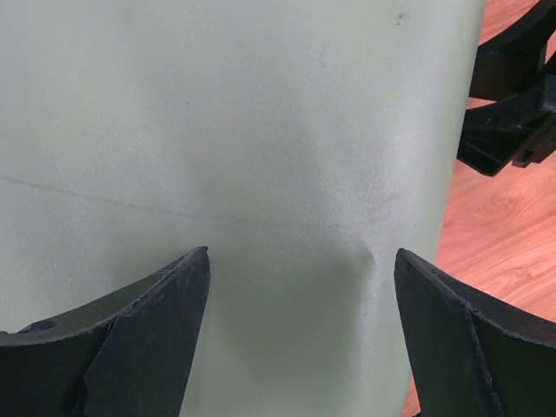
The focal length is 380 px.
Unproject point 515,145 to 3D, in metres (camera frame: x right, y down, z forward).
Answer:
(0.167, -0.044, 0.251)

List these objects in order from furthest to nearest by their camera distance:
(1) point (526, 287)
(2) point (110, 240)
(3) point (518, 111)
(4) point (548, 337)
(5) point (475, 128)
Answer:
1. (1) point (526, 287)
2. (5) point (475, 128)
3. (3) point (518, 111)
4. (2) point (110, 240)
5. (4) point (548, 337)

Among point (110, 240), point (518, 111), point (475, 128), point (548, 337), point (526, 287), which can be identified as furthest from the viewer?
point (526, 287)

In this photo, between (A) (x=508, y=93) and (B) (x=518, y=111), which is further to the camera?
(A) (x=508, y=93)

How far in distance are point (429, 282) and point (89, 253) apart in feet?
0.433

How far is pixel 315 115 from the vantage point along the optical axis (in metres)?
0.168

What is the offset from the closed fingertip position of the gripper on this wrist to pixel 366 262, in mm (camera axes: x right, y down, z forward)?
(31, 6, 20)

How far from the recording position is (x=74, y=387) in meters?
0.063

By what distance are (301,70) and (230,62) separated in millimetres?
31

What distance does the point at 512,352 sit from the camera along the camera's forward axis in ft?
0.211

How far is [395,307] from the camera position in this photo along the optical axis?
0.175 metres

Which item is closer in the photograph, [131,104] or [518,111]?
[131,104]

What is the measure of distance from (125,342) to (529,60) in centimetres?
30.6

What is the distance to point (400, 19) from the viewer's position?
171 mm

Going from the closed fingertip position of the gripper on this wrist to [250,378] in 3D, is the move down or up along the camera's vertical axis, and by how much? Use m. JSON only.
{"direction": "down", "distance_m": 0.057}

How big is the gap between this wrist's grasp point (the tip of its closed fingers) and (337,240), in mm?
25

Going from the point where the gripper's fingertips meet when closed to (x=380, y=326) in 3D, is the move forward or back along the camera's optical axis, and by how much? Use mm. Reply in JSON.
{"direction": "forward", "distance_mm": 25}

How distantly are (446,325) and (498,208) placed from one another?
0.390 m

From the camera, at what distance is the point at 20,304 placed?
0.508 ft

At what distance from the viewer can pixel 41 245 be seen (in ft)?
0.514

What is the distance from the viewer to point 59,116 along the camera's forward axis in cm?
15.9

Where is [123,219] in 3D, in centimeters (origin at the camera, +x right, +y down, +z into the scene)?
(-6.4, 0.5, 16.0)

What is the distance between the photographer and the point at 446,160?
185mm

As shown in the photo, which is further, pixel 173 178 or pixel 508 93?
pixel 508 93

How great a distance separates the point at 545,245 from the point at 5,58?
513 millimetres

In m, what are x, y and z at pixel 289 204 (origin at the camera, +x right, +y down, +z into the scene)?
(0.005, -0.002, 0.166)

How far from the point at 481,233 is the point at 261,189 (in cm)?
34.9
